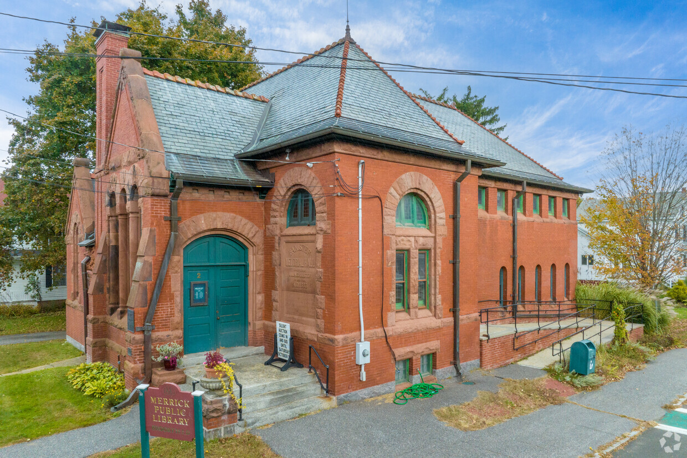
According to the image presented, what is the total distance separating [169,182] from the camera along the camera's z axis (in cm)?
1006

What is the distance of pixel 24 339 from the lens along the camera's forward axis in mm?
18906

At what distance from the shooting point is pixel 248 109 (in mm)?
13531

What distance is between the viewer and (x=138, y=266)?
9.78m

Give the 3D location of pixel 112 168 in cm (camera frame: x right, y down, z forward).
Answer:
(-718, -187, 1279)

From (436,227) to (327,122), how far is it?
4.42 m

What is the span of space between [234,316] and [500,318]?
33.4 feet

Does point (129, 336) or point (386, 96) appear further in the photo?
point (386, 96)

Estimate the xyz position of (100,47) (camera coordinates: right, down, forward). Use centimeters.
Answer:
(-825, -616, 1396)

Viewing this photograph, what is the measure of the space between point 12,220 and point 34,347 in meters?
8.50

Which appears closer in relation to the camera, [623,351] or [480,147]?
[623,351]

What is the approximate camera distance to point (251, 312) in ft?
37.8

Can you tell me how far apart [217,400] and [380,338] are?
4258 mm

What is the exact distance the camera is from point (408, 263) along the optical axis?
443 inches

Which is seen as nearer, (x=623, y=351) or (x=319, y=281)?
(x=319, y=281)

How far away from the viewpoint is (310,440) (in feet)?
25.3

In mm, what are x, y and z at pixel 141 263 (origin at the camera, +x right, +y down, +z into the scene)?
(-4762, 810, 9719)

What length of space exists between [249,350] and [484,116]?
32.5 metres

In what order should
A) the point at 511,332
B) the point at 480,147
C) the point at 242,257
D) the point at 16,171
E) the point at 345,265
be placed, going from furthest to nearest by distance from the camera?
1. the point at 16,171
2. the point at 480,147
3. the point at 511,332
4. the point at 242,257
5. the point at 345,265

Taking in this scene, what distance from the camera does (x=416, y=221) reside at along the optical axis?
38.5ft

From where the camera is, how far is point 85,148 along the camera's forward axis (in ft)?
70.4

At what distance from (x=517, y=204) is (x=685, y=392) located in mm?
8622

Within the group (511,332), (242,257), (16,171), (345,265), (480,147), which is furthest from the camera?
(16,171)
